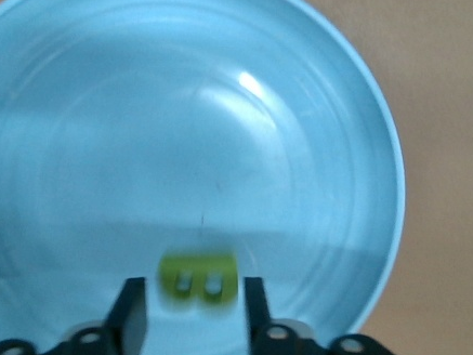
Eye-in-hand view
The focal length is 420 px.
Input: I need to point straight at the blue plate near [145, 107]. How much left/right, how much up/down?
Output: 21 millimeters to the left, 75 millimeters up
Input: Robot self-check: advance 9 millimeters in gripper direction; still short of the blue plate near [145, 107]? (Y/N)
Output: Y
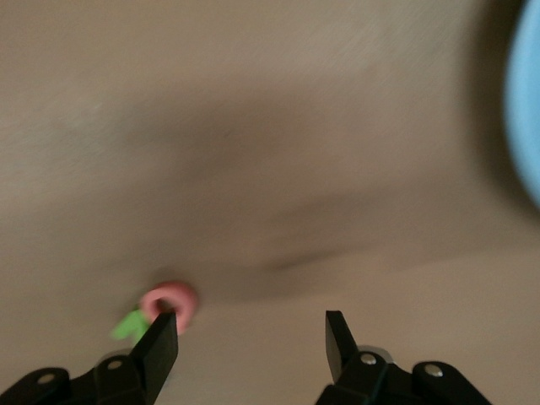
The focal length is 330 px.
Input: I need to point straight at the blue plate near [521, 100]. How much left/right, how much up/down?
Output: 125 millimeters to the right, 108 millimeters up
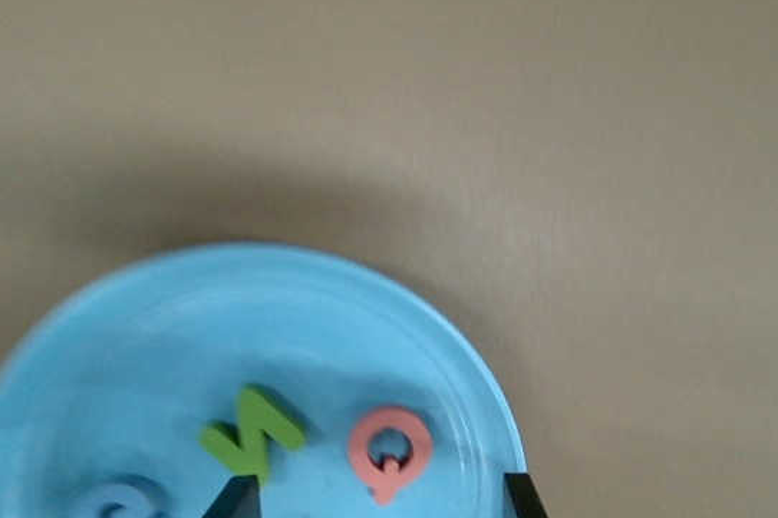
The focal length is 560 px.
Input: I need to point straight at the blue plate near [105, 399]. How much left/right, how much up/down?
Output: 105 millimeters to the left, 15 millimeters up
